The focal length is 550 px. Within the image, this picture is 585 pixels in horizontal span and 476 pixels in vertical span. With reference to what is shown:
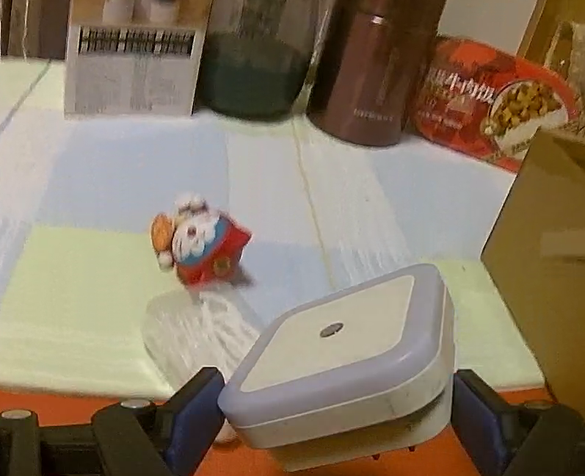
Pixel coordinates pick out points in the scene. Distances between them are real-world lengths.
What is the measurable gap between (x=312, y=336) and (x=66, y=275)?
0.789 feet

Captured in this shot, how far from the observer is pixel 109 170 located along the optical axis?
1.453 ft

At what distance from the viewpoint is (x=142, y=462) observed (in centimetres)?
8.0

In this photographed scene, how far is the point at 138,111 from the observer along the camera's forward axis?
52.1 centimetres

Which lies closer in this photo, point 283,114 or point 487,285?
point 487,285

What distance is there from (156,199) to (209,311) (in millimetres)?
151

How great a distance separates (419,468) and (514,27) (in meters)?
0.65

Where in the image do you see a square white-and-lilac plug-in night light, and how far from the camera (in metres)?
(345, 350), 0.134 metres

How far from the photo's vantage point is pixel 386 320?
14.1 cm

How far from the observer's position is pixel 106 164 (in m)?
0.45

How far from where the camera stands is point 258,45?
20.41 inches

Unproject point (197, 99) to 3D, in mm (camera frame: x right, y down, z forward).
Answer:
(-103, -149, 575)

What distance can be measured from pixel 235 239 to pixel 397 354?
23.2 centimetres

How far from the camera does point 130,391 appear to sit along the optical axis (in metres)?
0.28

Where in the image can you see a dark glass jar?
[259,36]

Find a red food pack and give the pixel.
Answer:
(494,102)

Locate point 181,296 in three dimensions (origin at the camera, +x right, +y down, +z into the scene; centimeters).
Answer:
(-6.4, 3.3, 30.9)

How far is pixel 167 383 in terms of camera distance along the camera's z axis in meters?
0.29

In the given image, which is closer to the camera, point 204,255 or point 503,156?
point 204,255

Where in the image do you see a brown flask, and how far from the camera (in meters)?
[388,52], 0.526 meters

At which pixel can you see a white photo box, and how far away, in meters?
[141,16], 0.462 meters

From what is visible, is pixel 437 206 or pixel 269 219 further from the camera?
pixel 437 206
